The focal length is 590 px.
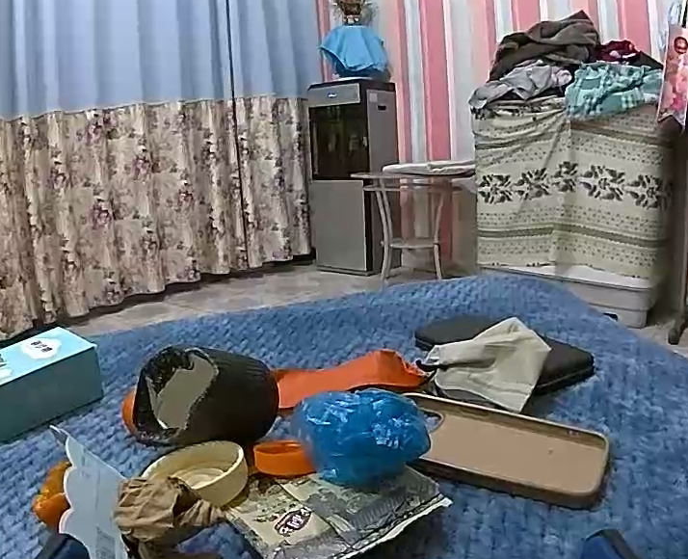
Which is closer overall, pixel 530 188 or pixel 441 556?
pixel 441 556

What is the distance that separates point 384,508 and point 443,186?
107.99 inches

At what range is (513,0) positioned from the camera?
265.8 cm

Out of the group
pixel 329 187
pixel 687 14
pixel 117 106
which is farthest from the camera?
pixel 329 187

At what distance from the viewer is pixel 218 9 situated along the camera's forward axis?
2.878 metres

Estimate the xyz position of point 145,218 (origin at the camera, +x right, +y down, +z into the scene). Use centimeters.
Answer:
(-96.2, -31.8, 279.1)

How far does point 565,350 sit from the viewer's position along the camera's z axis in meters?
0.471

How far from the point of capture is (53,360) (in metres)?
0.420

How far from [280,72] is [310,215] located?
84.7cm

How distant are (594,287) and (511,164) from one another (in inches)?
23.54

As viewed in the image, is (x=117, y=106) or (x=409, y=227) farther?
(x=409, y=227)

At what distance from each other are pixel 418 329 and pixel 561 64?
2.081m

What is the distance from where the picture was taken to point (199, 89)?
113.55 inches

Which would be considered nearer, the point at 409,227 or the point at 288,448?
the point at 288,448

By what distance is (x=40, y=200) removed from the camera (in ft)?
7.692

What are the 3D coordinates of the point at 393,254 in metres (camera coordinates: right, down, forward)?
(0.261, -0.133, 3.153)

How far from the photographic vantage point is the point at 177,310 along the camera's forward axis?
2.658 m

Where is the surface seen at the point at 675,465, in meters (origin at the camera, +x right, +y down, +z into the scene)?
(0.208, 0.108, 0.316)

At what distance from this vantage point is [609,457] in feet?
1.107

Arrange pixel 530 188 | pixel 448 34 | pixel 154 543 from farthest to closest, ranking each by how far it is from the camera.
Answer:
1. pixel 448 34
2. pixel 530 188
3. pixel 154 543

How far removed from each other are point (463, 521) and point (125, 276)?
8.880ft

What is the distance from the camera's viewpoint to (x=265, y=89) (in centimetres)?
315.5

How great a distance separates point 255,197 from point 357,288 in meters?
0.799
